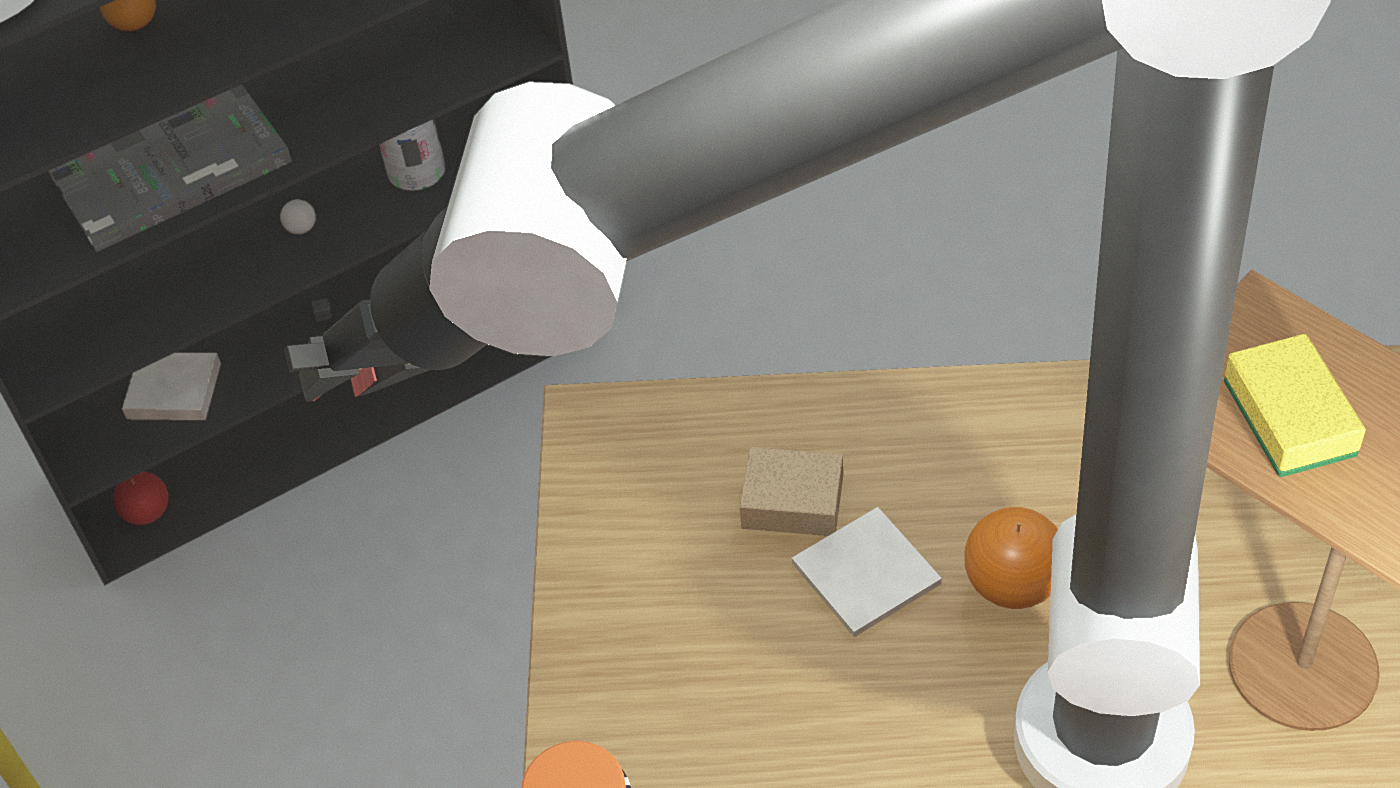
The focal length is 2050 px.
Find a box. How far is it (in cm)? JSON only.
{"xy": [791, 491], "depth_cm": 167.7}
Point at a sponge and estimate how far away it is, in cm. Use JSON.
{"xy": [1293, 405], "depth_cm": 134.6}
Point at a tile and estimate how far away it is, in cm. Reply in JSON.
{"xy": [866, 571], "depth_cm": 165.1}
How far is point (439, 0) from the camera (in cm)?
256.2
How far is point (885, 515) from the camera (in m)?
1.684
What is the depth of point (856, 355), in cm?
282.6
